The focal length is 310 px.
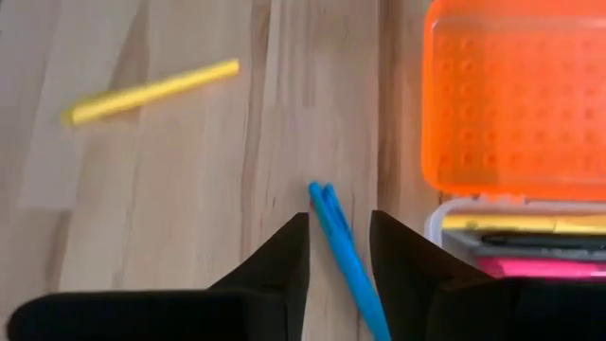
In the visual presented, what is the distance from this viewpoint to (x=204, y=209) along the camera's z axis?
217mm

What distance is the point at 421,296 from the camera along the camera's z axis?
0.063m

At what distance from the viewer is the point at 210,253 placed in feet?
0.692

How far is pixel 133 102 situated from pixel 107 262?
0.118 metres

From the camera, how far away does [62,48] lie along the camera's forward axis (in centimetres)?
24.4

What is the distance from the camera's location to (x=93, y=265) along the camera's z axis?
8.27 inches

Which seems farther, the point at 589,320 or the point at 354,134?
the point at 354,134

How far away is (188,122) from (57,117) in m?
0.103

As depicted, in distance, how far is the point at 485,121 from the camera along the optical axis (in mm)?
219

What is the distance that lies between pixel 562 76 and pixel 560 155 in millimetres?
59

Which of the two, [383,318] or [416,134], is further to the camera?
[416,134]

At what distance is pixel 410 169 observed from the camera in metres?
0.220

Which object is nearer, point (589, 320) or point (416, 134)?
point (589, 320)

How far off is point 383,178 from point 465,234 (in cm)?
6.6

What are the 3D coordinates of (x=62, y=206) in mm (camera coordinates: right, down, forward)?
(-177, 26, 218)

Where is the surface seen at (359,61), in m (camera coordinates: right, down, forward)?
(0.040, -0.086, 0.238)

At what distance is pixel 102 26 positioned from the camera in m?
0.248

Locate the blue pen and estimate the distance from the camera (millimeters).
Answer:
[347, 256], 199 millimeters
